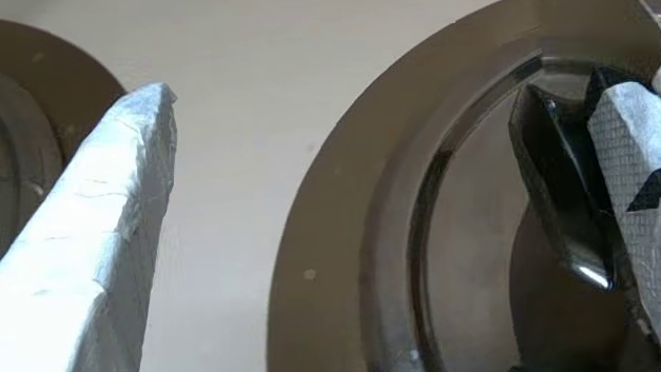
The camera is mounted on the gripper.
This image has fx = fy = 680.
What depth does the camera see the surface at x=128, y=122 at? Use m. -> 0.106 metres
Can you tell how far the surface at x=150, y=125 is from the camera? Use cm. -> 10.6 centimetres
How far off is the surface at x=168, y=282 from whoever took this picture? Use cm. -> 22.5 centimetres
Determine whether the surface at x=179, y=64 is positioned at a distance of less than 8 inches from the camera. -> no
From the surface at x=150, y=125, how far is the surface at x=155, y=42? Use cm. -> 21.1 centimetres
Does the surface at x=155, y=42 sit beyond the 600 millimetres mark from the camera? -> no
